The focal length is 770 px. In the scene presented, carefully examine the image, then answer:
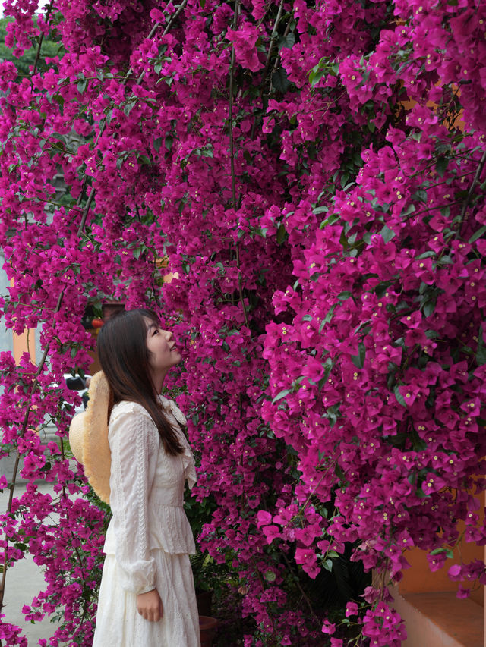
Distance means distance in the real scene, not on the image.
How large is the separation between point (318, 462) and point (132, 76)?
183cm

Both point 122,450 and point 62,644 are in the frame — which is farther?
point 62,644

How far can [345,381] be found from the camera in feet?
5.32

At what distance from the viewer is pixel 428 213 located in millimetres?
1594

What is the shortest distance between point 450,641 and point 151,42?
2413 millimetres

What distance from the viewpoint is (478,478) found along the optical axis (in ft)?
5.58

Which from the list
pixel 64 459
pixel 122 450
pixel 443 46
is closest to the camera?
pixel 443 46

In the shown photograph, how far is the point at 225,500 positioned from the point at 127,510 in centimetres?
93

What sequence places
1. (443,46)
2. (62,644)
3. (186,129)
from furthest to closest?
(62,644), (186,129), (443,46)

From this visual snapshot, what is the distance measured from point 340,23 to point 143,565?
168cm

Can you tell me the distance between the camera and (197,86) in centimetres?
259

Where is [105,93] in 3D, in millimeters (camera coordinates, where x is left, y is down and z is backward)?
(517, -868, -2910)

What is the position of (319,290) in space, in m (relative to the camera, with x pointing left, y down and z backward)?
(-0.16, -0.07, -1.60)

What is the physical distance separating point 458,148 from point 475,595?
233cm

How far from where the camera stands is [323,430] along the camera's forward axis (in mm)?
1672

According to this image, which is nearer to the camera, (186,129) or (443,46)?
(443,46)

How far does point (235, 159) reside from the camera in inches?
110

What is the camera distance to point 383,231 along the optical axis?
1.50 meters

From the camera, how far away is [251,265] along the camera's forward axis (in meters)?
2.90

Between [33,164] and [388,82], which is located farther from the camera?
[33,164]

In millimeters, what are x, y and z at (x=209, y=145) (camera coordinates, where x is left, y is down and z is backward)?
(117, -633, -2734)

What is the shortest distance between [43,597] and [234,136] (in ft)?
7.39

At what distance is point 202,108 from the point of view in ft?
9.00
